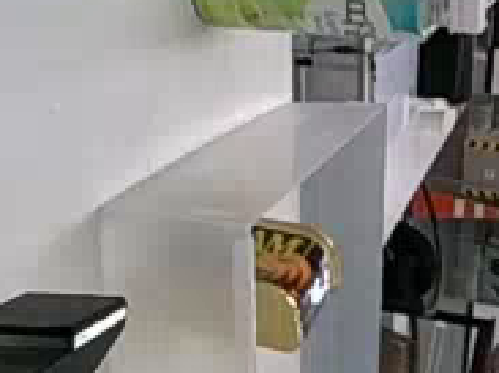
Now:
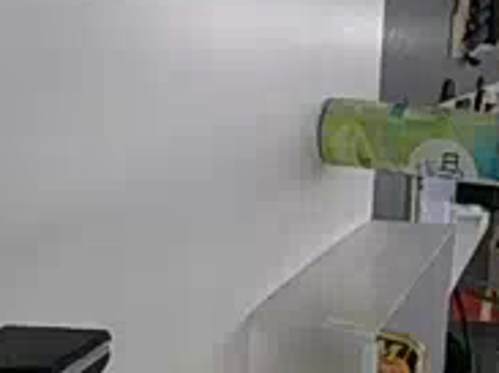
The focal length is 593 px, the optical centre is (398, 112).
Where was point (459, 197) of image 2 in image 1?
[420, 90]
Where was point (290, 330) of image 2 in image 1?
[148, 225]
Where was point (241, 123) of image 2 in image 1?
out of view
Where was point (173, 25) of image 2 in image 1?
out of view
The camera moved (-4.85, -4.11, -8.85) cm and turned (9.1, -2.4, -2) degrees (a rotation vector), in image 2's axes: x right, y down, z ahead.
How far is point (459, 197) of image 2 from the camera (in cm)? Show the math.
Match in image 1: (420, 90)
Lens distortion: small
With the camera's turn undone = (420, 90) rotated by (-9.1, 2.4, 2) degrees = (444, 186)
Parallax in x = 444 − 459 = -15 px
Pixels from centre = 444 − 398 = 46 px
Depth = (focal length × move right − pixels from centre × move ahead) / parallax = (593 × (-4.85) − 46 × (-8.85)) / (-15) = (-2876.05 − (-407.1)) / (-15) = -2468.95 / (-15) = 164.6 cm
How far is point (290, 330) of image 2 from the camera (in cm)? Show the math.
Match in image 1: (148, 225)
Lens distortion: small
With the camera's turn undone = (148, 225) rotated by (-9.1, 2.4, 2) degrees = (161, 315)
Parallax in x = 161 − 290 = -129 px
Pixels from centre = 161 − 398 = -237 px
Depth = (focal length × move right − pixels from centre × move ahead) / parallax = (593 × (-4.85) − (-237) × (-8.85)) / (-129) = (-2876.05 − 2097.45) / (-129) = -4973.5 / (-129) = 38.6 cm
